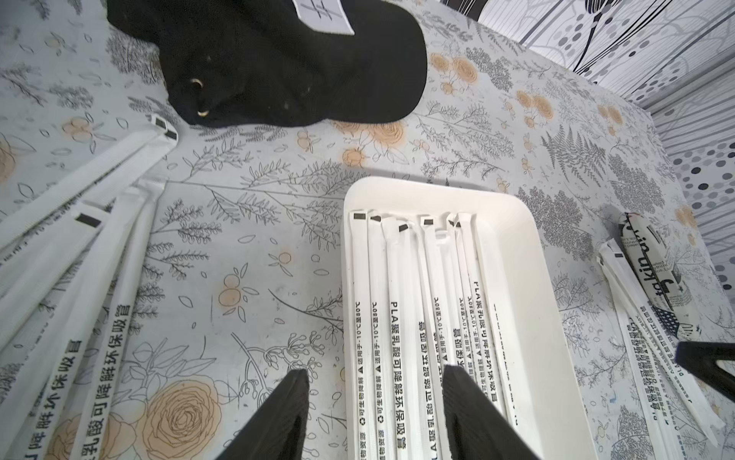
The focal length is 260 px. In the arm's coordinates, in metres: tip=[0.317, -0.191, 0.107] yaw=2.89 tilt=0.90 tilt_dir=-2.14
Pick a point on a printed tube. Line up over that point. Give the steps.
Printed tube: pixel (653, 275)
Where the gripper would land: (320, 360)
Gap right in the image ≈ 0.407 m
Gap up in the image ≈ 0.083 m
Image right, in the arm's axes = (cos(yaw), sin(yaw)) = (cos(2.89), sin(2.89)) = (-0.969, 0.249)
Image up, in the arm's axes = (-sin(yaw), cos(yaw)) = (-0.249, -0.969)
Move = gap right · image right + gap up · image up = 0.407 · (-0.969, 0.249) + 0.083 · (-0.249, -0.969) = (-0.415, 0.021) m
Target = tip + move = (0.317, -0.191) + (-0.415, 0.021) = (-0.098, -0.170) m
Distance to move = √((-0.415)² + 0.021²) = 0.416 m
Lined up to begin with (within 0.02 m)? 0.416 ≥ 0.02, so no
